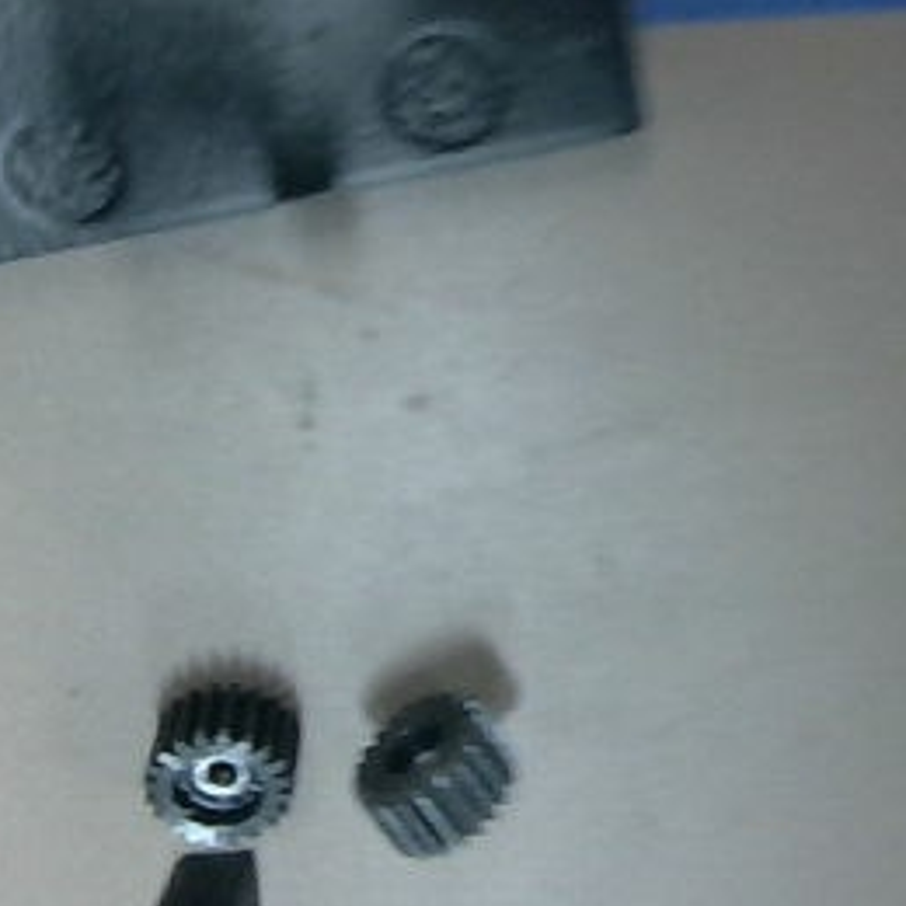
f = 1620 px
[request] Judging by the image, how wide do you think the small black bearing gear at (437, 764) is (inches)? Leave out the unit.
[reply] 0.8
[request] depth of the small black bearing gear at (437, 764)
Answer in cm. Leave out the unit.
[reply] 22.8
